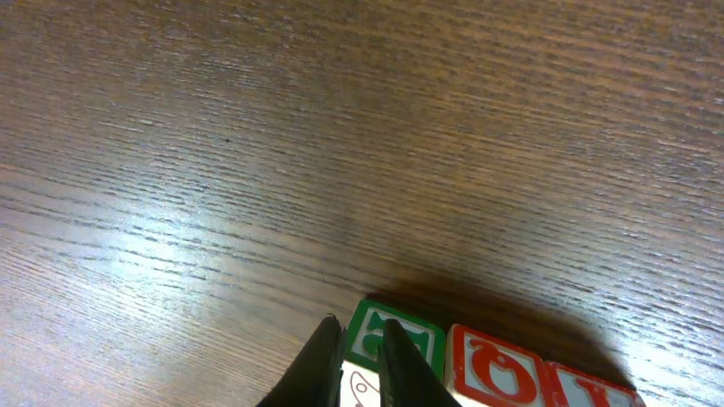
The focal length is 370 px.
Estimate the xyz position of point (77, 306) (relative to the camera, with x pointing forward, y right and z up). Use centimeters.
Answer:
(16.4, -12.7, -4.7)

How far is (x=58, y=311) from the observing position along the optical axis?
0.168 metres

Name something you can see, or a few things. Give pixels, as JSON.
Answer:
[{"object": "green-faced block", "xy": [424, 344]}]

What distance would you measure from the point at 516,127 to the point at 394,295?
0.065 metres

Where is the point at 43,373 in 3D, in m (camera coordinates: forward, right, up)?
(0.185, -0.160, -0.087)

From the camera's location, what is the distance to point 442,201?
110 millimetres

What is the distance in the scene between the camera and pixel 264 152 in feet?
0.391

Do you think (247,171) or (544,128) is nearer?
(544,128)

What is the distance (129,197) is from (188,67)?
5.7 cm

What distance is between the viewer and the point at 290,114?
114 millimetres

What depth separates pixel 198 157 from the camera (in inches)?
4.96

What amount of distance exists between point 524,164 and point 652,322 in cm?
6.0

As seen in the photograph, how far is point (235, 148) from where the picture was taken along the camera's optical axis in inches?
4.78

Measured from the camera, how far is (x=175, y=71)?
0.389ft

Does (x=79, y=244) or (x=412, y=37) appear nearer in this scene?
(x=412, y=37)

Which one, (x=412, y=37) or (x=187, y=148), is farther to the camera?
(x=187, y=148)

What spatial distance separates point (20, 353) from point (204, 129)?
16.9 cm

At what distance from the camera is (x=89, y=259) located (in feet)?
0.502
